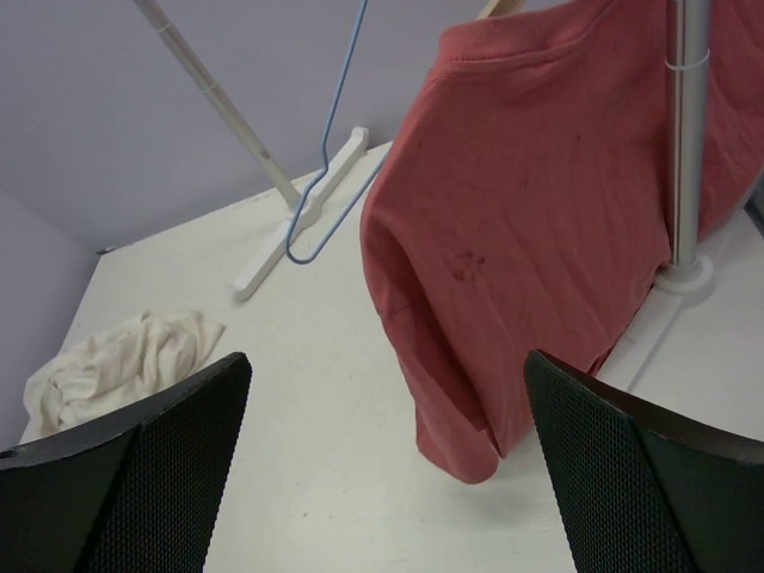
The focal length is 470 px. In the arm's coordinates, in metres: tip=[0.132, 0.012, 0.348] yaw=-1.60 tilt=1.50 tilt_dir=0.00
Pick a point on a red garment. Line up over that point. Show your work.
Red garment: pixel (513, 239)
Going straight down, the gripper lands at: (556, 524)
Offset right in the picture: about 0.033 m (measured parallel to the ground, though from here the point appears left of the landing spot)
Offset up in the picture: about 0.134 m
Picture right, in the arm's axes = (cos(yaw), sin(yaw)) = (cos(-1.60), sin(-1.60)) = (-0.029, -1.000)
Picture up, in the arm's axes = (-sin(yaw), cos(yaw)) = (1.000, -0.029)
Move = offset right * picture right + offset up * picture up = 0.033 * (-0.029, -1.000) + 0.134 * (1.000, -0.029) = (0.133, -0.037) m
Goal = tip + move = (0.132, 0.012) + (0.133, -0.037) = (0.265, -0.025) m
Length of the move = sqrt(0.133^2 + (-0.037)^2) = 0.138 m
Lined up before the move (within 0.02 m)? 0.138 >= 0.02, so no
